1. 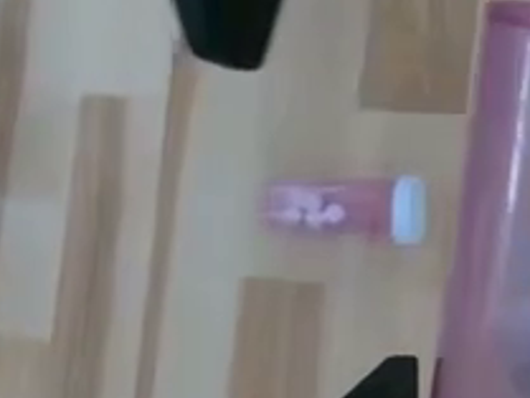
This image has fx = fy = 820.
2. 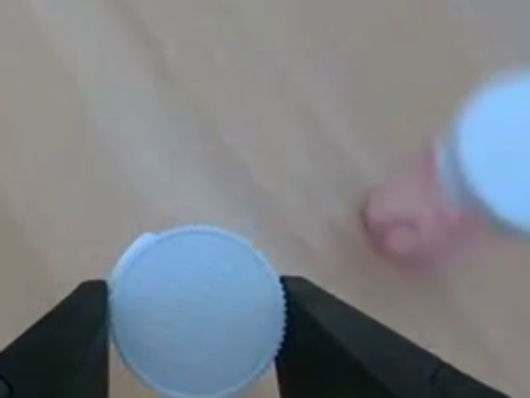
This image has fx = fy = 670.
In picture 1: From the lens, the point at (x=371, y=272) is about 33.4cm away.
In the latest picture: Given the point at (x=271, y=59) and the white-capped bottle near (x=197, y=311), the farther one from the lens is the point at (x=271, y=59).
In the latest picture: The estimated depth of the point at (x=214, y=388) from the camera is 9.9cm.
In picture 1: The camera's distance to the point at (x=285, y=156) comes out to 35.5cm.
